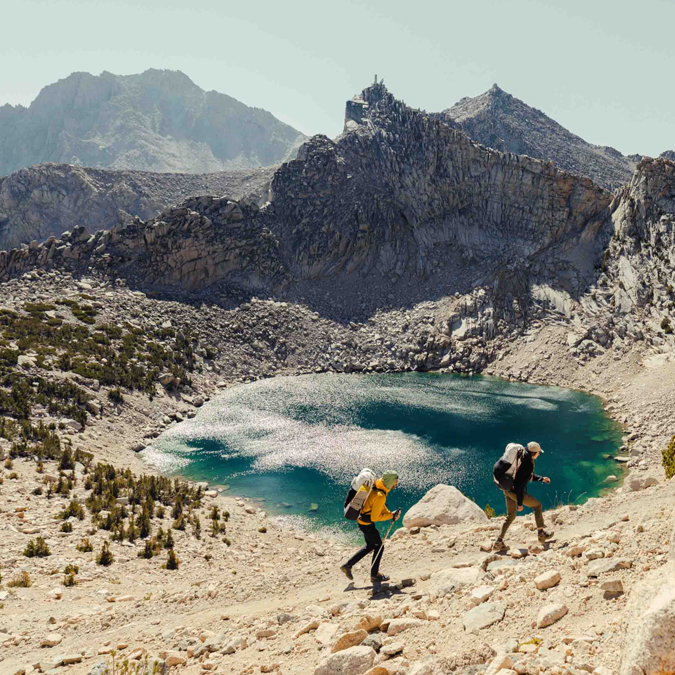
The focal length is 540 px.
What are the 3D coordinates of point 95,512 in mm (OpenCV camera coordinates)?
(-9565, 6936, 21960)

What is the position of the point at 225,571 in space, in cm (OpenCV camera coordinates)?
(-356, 749, 1756)

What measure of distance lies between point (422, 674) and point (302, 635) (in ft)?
11.4

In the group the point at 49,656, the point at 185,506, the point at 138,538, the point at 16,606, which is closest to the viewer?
the point at 49,656

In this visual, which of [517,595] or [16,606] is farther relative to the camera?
[16,606]

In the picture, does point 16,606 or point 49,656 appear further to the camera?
point 16,606

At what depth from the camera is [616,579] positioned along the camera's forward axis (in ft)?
23.5

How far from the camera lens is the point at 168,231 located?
2870 inches

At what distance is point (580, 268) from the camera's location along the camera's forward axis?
69.4 meters

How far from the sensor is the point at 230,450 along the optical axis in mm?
37253

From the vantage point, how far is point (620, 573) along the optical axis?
24.9ft

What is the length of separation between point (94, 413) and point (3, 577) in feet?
81.1

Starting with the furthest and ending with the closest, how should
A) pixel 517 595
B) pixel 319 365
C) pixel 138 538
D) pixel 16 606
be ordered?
pixel 319 365 → pixel 138 538 → pixel 16 606 → pixel 517 595

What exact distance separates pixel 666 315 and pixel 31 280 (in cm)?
6910

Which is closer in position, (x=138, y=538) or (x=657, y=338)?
(x=138, y=538)

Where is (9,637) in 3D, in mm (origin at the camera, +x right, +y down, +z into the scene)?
(-6844, 6261, 11712)

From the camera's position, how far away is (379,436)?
131 ft

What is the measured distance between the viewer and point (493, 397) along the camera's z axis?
51.9 meters

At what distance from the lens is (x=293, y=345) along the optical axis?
67.0m

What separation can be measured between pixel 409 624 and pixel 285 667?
1.89m

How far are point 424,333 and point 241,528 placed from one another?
1876 inches

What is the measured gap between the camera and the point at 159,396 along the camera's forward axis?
46.7 metres

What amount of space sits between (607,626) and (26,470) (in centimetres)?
2559
